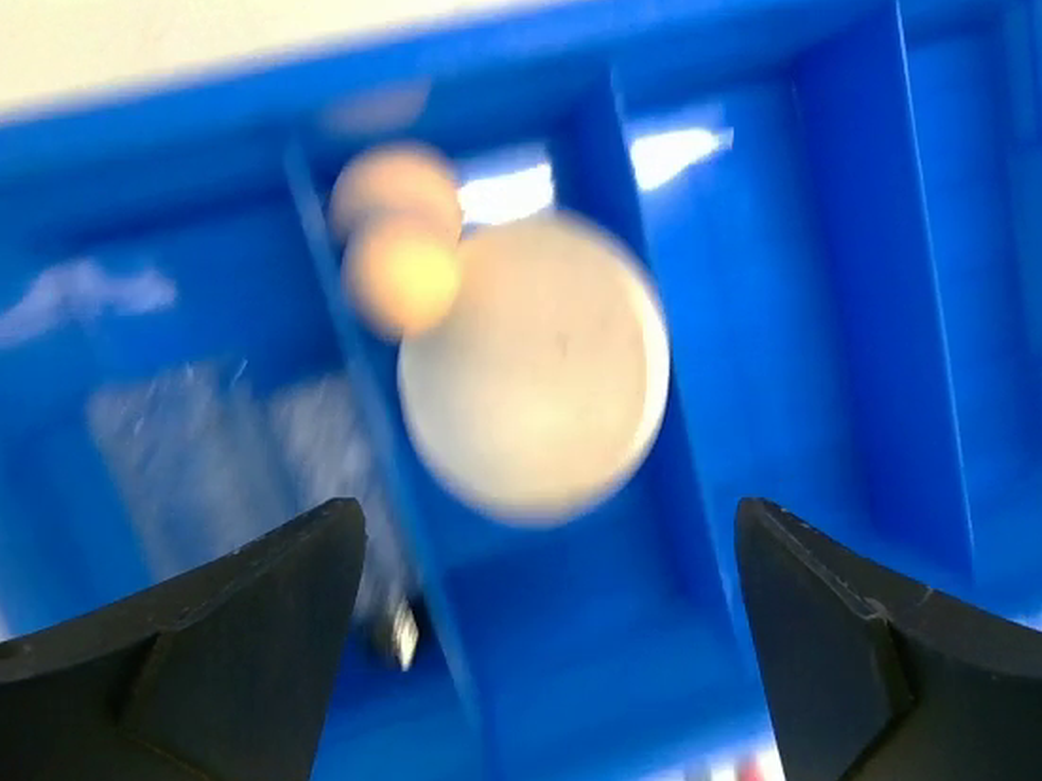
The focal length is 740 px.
the peach sponge real width ... 0.03 m
measured depth of the peach sponge ... 0.19 m
range to the puff ... 0.21 m
